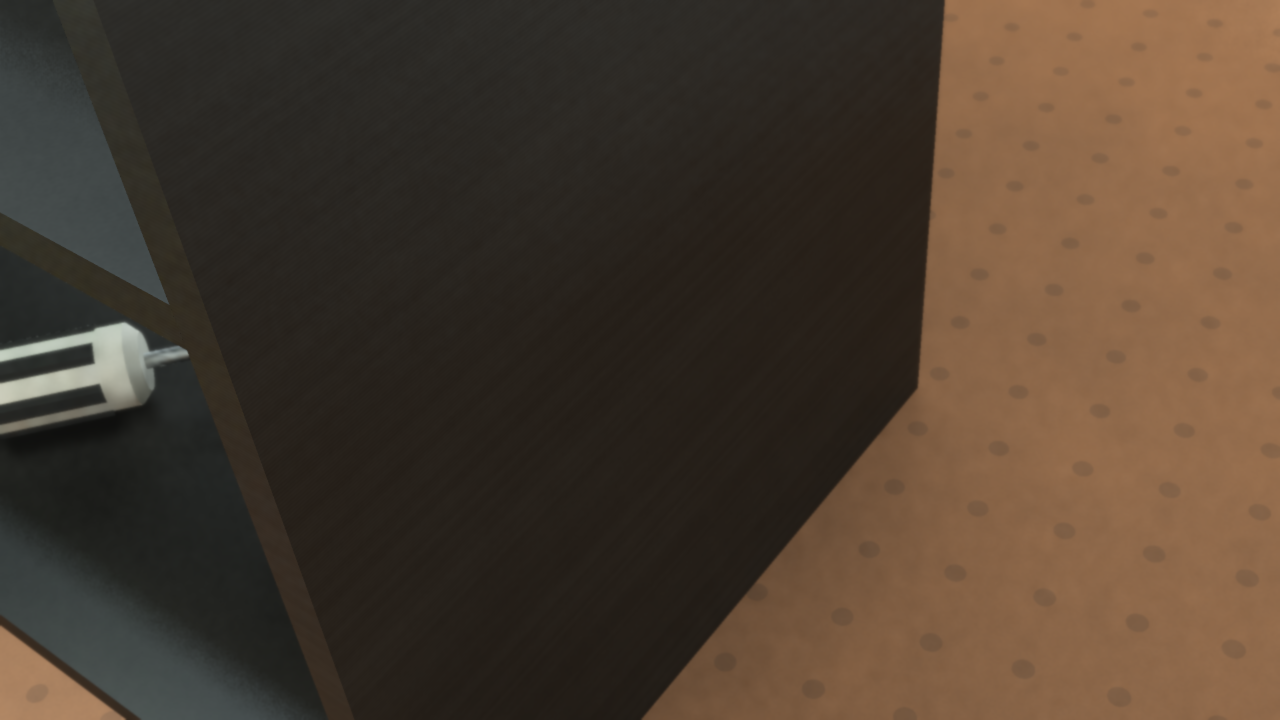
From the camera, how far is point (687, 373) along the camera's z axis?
288 millimetres

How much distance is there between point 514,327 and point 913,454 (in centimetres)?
17.0

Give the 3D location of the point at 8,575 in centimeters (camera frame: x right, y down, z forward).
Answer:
(-14.6, 5.0, 36.4)

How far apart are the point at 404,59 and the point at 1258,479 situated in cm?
25.4

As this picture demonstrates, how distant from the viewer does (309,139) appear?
18.4cm

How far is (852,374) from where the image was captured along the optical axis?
356 mm

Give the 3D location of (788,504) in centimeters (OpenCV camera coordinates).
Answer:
(3.3, 3.3, 35.4)

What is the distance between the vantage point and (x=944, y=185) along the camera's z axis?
453 mm

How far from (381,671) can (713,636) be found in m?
0.119

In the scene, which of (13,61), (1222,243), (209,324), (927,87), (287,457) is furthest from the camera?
(1222,243)

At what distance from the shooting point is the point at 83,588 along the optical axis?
0.360 meters

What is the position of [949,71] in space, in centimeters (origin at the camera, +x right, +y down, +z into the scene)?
(9.7, -9.1, 49.3)

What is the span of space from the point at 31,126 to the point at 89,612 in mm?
168

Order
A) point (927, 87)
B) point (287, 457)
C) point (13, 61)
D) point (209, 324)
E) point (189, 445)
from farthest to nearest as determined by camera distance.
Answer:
point (189, 445), point (927, 87), point (13, 61), point (287, 457), point (209, 324)

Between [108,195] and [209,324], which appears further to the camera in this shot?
[108,195]

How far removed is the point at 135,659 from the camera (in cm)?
34.4

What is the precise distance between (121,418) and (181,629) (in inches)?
2.88

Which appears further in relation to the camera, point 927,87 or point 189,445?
point 189,445

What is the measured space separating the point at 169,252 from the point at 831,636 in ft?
0.672

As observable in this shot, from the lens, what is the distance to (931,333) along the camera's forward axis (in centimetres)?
40.9

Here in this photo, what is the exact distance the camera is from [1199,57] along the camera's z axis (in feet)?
1.602

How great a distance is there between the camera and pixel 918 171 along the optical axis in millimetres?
341

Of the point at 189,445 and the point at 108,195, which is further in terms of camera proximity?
the point at 189,445
